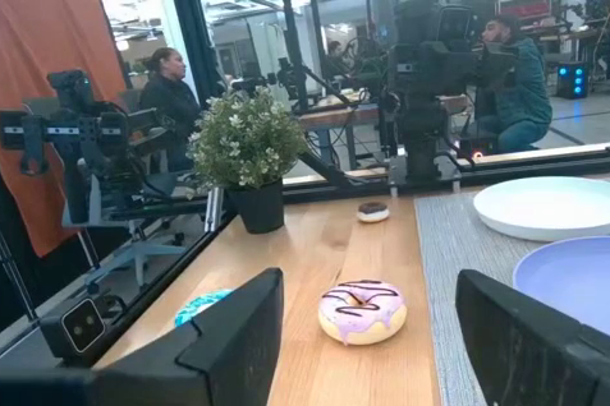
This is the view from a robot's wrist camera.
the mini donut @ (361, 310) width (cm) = 8.0
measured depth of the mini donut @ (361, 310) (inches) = 14.7
